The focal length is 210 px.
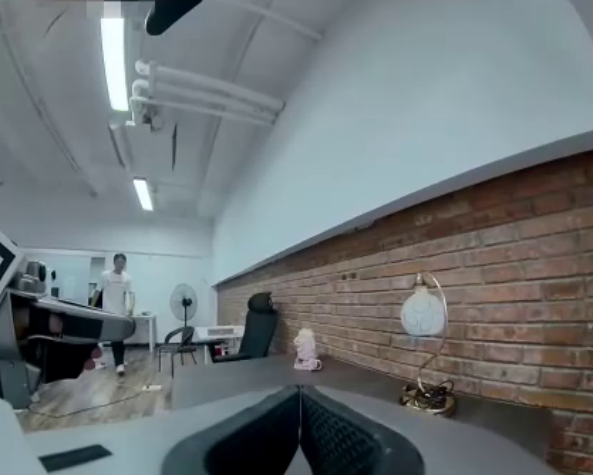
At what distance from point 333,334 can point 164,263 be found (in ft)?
14.455

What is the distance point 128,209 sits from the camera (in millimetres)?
4225

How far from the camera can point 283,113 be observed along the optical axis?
6.217 ft

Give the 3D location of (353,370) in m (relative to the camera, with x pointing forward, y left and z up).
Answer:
(0.807, -0.253, -0.580)

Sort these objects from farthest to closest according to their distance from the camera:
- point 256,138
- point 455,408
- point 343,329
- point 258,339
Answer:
point 256,138 > point 258,339 > point 343,329 > point 455,408

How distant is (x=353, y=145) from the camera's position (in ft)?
3.169

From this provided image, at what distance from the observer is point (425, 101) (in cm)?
64.3

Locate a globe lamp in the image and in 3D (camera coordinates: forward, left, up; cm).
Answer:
(424, 316), at (49.6, -34.8, -20.3)

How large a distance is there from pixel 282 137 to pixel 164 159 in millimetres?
1766

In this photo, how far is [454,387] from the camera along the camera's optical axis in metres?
0.487

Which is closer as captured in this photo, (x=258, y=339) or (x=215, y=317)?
(x=258, y=339)

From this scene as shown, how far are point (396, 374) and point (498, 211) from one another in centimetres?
70.0

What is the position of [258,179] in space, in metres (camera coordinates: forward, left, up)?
(2.209, 0.392, 0.596)

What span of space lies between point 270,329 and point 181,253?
382.0 centimetres

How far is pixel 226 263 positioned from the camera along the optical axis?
10.297ft

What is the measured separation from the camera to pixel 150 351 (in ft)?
10.989

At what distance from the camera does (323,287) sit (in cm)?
122.6

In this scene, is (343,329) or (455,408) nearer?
(455,408)
